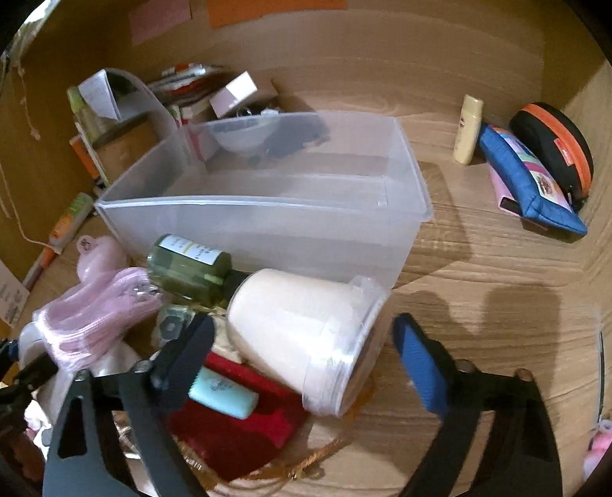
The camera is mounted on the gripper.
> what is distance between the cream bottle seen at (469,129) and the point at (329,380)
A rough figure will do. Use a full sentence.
The real-world distance between the cream bottle seen at (469,129) and the point at (329,380) is approximately 335 millimeters.
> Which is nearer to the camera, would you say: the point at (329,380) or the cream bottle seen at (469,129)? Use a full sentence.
Between the point at (329,380) and the cream bottle seen at (469,129), the one that comes first in depth is the point at (329,380).
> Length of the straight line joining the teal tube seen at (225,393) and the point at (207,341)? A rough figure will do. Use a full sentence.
In the real scene, the teal tube seen at (225,393) and the point at (207,341) are separated by 38 millimeters, point to point.
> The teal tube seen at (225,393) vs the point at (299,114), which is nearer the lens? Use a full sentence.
Between the point at (299,114) and the teal tube seen at (225,393), the nearer to the camera turns out to be the teal tube seen at (225,393).
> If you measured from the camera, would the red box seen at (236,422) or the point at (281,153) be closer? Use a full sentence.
Of the red box seen at (236,422) and the point at (281,153), the shallower in depth is the red box seen at (236,422).
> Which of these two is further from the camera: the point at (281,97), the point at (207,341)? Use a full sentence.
Given the point at (281,97) and the point at (207,341), the farther one from the lens is the point at (281,97).
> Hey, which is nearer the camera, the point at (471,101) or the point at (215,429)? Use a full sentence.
Looking at the point at (471,101) and the point at (215,429), the camera sits closer to the point at (215,429).
